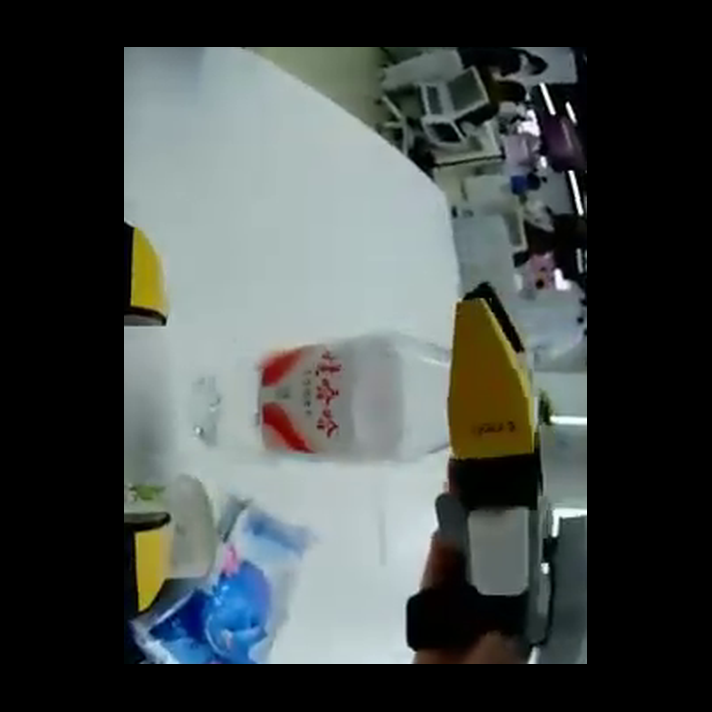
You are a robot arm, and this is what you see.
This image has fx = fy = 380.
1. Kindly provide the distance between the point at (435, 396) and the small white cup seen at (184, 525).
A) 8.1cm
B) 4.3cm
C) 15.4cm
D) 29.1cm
C) 15.4cm
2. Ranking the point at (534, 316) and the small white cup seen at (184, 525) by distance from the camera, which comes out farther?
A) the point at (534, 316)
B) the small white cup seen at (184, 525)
A) the point at (534, 316)
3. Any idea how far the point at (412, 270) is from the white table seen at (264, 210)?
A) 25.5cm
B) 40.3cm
B) 40.3cm
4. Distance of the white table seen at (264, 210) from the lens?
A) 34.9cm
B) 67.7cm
A) 34.9cm
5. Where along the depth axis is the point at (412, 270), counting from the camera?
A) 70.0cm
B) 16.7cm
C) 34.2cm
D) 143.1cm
A) 70.0cm
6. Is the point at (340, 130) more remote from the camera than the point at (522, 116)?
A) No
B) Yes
A) No
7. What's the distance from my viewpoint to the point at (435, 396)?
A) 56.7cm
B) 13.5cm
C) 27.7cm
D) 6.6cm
B) 13.5cm
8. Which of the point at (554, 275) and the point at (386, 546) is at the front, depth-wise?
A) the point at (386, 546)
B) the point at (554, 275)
A) the point at (386, 546)
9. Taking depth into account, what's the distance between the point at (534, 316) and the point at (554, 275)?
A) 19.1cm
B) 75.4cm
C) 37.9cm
B) 75.4cm
